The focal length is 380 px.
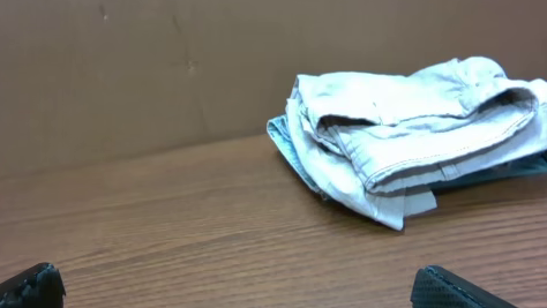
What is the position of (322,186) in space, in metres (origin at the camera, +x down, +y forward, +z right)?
(0.034, 0.408, 0.051)

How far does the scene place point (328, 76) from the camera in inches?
20.19

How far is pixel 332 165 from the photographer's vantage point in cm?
40.5

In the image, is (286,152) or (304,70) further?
(304,70)

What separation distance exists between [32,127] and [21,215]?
168mm

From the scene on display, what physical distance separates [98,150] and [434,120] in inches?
21.11

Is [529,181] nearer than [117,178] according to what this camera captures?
Yes

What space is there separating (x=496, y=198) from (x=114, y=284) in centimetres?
39.8

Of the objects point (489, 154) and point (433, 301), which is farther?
point (489, 154)

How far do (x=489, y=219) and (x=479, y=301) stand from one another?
0.344 meters

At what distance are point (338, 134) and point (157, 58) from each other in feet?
1.074

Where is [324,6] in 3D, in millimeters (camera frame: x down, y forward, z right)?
(-218, 557, 74)

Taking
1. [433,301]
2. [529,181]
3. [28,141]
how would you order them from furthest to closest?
[28,141] → [529,181] → [433,301]

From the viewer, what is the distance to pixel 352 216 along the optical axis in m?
0.412

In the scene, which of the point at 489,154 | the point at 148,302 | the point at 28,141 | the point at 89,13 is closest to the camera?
the point at 148,302

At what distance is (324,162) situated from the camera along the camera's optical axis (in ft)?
1.344

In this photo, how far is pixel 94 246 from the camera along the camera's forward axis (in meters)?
0.431

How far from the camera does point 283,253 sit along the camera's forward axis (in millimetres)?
375

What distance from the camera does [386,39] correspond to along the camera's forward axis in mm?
589

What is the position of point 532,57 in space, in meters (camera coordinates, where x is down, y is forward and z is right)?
(-0.151, 0.618, 0.401)

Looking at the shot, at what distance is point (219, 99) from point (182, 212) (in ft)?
0.723

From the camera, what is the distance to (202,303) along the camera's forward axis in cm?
33.2

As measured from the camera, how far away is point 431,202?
0.399 meters
